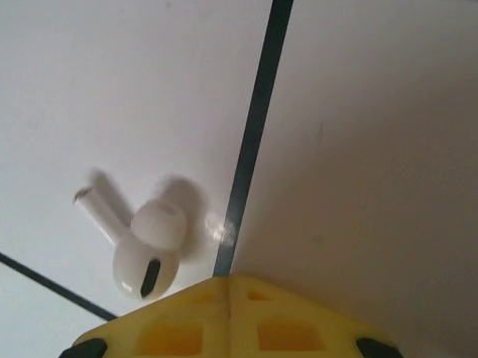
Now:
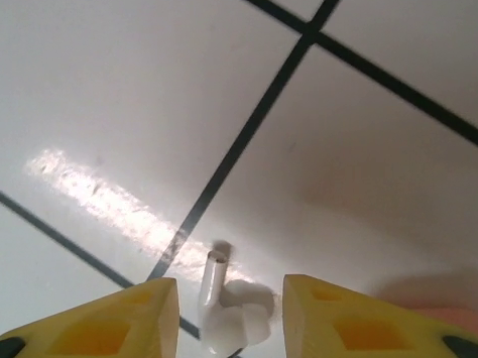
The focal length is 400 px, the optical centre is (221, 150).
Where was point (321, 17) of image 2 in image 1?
out of view
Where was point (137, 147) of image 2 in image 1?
[138, 181]
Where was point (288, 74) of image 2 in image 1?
[282, 24]
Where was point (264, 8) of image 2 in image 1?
out of view
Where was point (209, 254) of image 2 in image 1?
hidden
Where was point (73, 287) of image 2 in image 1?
out of view
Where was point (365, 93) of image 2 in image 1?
[401, 8]
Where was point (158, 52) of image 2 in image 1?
[123, 60]
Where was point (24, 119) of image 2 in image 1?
[25, 183]
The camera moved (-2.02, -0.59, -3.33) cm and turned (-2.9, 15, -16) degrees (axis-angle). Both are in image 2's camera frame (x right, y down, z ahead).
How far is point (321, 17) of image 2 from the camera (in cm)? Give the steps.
Same point in image 1: out of view, so can't triangulate
Depth by eye ≈ 10.7 cm
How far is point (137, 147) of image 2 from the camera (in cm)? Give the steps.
Same point in image 1: (138, 181)
Lens distortion: small
Corrected for the turn = (138, 181) rotated by (2.9, -15, 16) degrees = (18, 121)
Parallax in x = 18 - 137 = -119 px
Pixels from centre = 18 - 221 = -203 px
Depth = (focal length · move right - pixels from centre · move ahead) / parallax = (400 · (-2.02) - (-203) · (-3.33)) / (-119) = (-808 - 675.99) / (-119) = -1483.99 / (-119) = 12.5 cm
